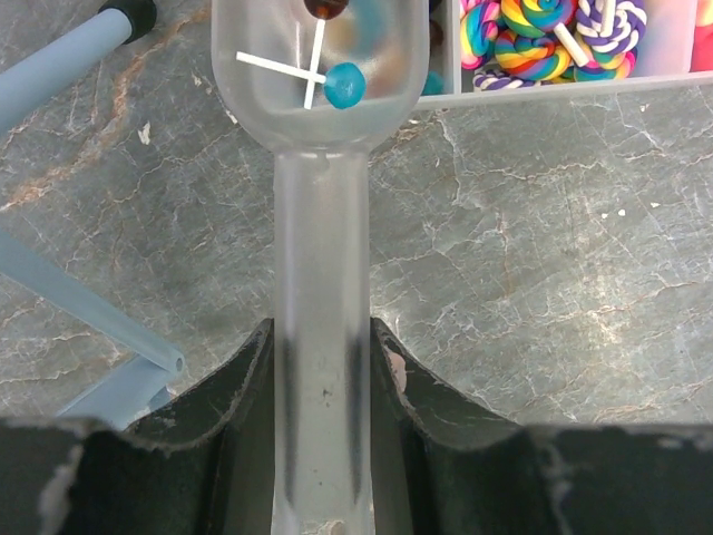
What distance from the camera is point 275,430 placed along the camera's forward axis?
0.111m

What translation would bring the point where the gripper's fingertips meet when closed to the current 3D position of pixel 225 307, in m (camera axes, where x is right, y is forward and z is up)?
(-0.060, 0.105, -0.002)

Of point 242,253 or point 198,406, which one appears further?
point 242,253

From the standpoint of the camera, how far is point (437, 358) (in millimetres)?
249

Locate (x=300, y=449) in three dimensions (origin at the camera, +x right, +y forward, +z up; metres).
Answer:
(-0.014, 0.120, -0.046)

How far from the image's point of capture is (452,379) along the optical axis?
251mm

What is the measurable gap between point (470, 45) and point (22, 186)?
0.236 metres

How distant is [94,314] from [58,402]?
0.160 meters

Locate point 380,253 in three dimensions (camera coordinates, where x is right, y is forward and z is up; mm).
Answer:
(11, 238, 7)

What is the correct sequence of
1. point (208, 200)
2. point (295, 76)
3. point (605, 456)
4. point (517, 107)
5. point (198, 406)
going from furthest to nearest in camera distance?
point (208, 200) > point (517, 107) > point (295, 76) > point (198, 406) > point (605, 456)

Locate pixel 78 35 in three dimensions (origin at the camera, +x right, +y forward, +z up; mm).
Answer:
(-104, 174, 87)

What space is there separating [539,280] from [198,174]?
0.571ft

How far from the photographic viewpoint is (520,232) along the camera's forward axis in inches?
9.01

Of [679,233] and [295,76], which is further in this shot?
[679,233]

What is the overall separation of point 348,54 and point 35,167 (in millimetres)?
210

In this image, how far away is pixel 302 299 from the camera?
123 millimetres

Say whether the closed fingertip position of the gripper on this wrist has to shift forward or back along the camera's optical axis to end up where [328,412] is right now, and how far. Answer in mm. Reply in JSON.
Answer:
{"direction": "back", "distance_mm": 28}

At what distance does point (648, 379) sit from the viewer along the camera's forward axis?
240 mm

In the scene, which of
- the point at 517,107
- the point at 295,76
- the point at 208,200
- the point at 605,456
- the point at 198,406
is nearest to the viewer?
the point at 605,456

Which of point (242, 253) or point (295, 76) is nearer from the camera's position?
point (295, 76)

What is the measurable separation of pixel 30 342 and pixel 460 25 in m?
0.284

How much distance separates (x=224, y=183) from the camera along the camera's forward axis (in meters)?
0.238

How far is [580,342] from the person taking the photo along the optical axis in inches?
9.40

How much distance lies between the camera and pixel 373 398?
0.343 feet

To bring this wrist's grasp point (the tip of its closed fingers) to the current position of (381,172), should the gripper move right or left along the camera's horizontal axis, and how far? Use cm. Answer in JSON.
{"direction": "right", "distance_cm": 2.2}

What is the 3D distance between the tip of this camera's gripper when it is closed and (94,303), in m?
0.085

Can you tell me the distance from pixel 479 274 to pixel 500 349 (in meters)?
0.040
